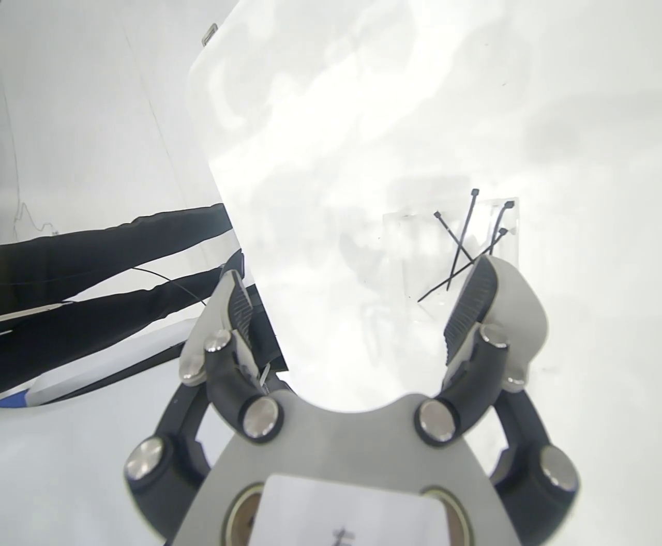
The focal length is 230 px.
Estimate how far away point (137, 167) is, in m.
1.55
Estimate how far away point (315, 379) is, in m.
0.30
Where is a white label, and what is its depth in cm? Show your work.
Location: (300, 511)
Endpoints: (258, 510), (445, 510)
Apparent size = 445 - 258 = 187 px
Actual size ~ 3.4 cm
Depth = focal length * actual size / apparent size = 230 * 3.4 / 187 = 4.2 cm
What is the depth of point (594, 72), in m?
0.15
